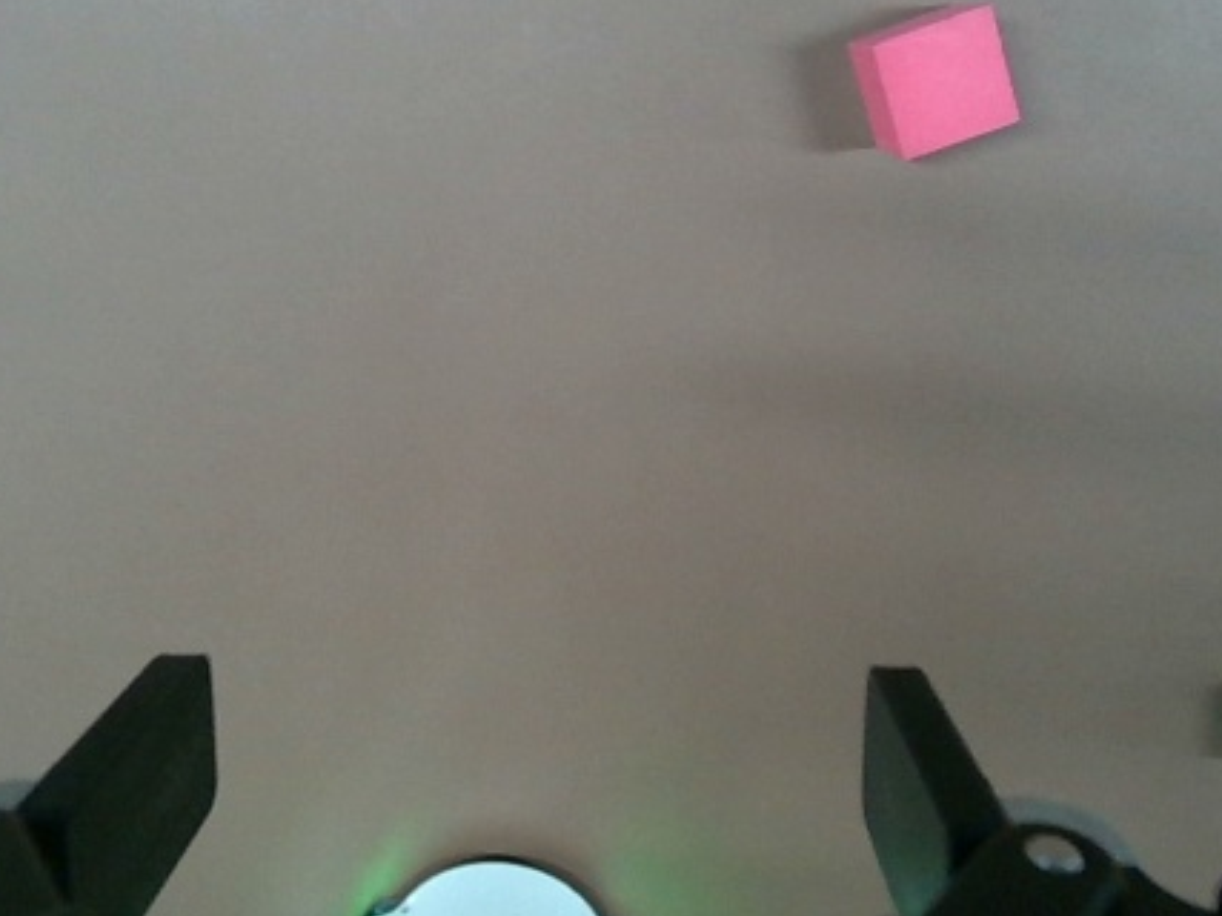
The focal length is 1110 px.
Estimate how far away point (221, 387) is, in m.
0.639
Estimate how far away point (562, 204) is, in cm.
60.9
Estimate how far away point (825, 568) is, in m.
0.664
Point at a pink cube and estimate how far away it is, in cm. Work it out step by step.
Pixel: (934, 81)
Endpoints: (917, 18), (955, 144)
Size in the image = sqrt((955 - 917)**2 + (144 - 18)**2) = 132 px
True size ~ 6.4 cm
Distance = focal length * true size / size in the image = 1110 * 6.4 / 132 = 53.8 cm
